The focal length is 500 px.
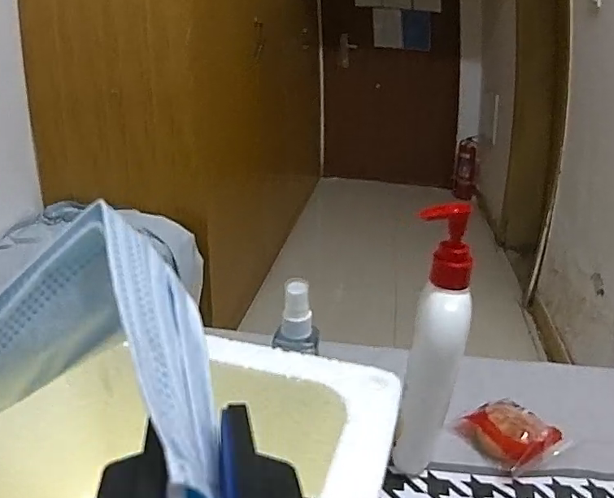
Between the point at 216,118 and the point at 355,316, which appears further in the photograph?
the point at 355,316

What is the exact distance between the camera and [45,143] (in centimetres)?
142.7

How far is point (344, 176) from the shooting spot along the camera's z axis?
12.905 feet

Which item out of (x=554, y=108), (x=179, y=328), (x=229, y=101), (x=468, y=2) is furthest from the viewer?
(x=468, y=2)

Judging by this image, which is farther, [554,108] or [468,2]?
[468,2]

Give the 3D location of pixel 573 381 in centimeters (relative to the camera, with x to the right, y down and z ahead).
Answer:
(28.8, 12.8, 45.9)

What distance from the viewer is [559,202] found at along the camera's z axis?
187.4 centimetres

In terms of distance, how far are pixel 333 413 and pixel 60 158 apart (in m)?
1.518

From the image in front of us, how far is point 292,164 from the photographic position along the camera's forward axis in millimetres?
2756

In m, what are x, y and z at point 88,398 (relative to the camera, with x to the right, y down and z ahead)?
(-0.115, 0.080, 0.239)

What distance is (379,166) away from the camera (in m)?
3.846

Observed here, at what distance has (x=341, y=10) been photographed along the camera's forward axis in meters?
3.436

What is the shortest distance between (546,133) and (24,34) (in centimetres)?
248.8

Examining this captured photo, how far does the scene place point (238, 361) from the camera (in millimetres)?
217

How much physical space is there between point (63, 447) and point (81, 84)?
136.8 cm

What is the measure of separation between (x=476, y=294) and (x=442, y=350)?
2.080 m

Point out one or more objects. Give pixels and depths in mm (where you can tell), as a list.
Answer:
- white pump bottle (437, 371): 314 mm
- blue mask (107, 322)
- small red packet (510, 436): 362 mm
- open white box (367, 387): 200 mm

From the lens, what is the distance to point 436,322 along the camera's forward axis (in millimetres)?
309
